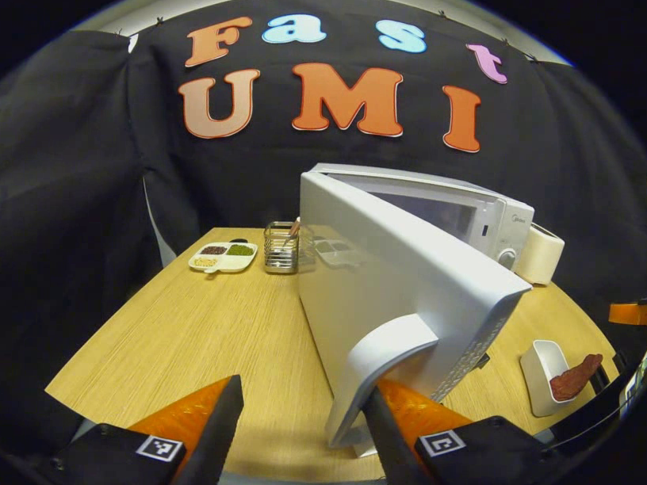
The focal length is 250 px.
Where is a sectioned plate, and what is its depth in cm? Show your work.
Location: (223, 256)
Opposite edges: (191, 257), (255, 255)
Apparent size = sqrt((255 - 191)^2 + (257 - 255)^2) = 64 px
True size: about 18.1 cm
Depth = focal length * true size / apparent size = 250 * 18.1 / 64 = 70.7 cm
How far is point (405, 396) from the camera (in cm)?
10.7
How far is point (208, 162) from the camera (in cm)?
90.1
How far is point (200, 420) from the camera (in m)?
0.091
